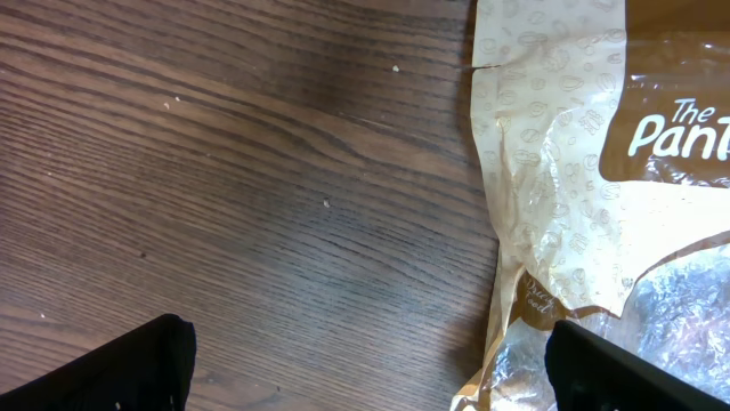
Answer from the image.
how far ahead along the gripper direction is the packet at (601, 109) 1.7 in
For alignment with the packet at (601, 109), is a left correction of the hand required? no
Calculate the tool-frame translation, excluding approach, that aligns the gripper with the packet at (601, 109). 2.9 in right, then 1.9 in up
